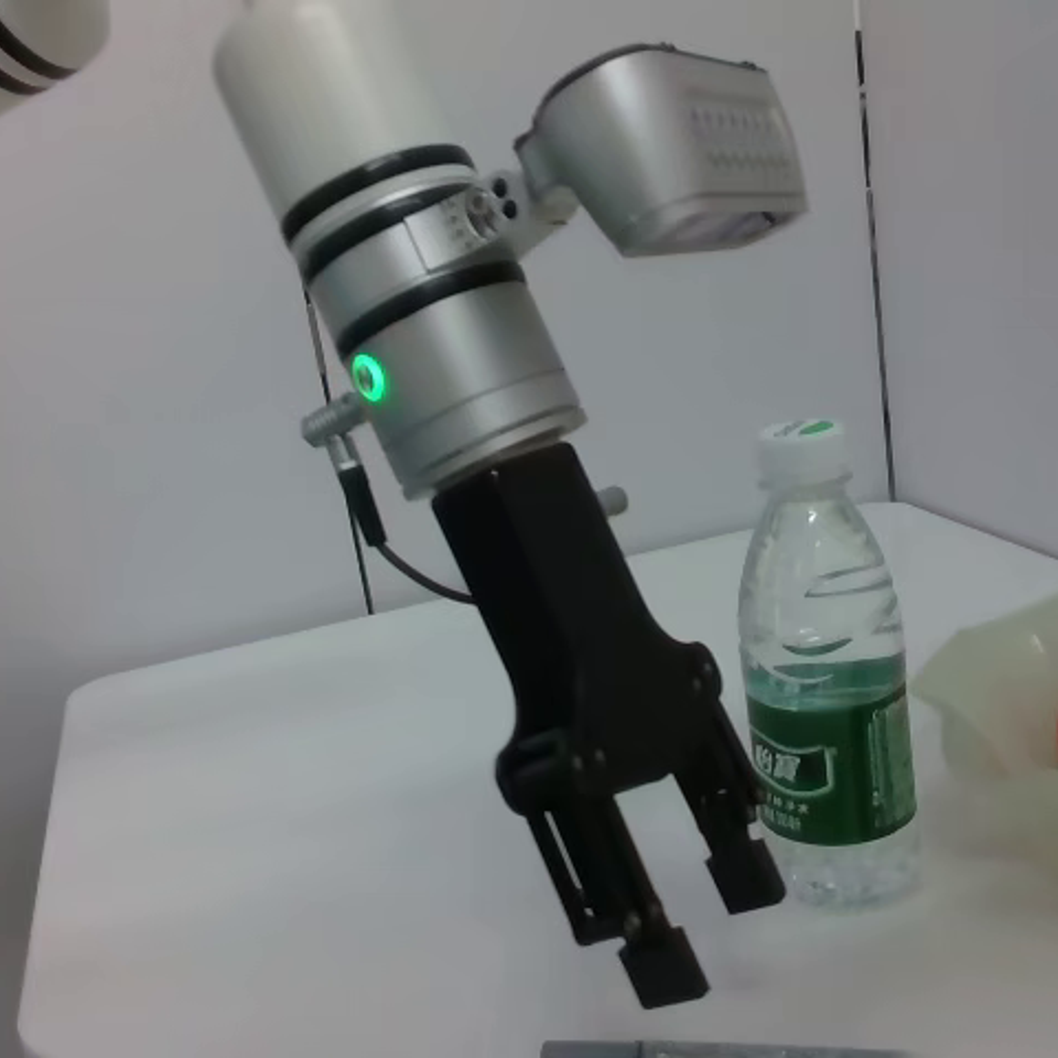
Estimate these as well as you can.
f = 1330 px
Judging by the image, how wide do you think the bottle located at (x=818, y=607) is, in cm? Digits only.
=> 5.6
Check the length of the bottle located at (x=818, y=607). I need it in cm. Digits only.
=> 17.9
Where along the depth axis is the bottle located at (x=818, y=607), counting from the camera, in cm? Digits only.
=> 46.7
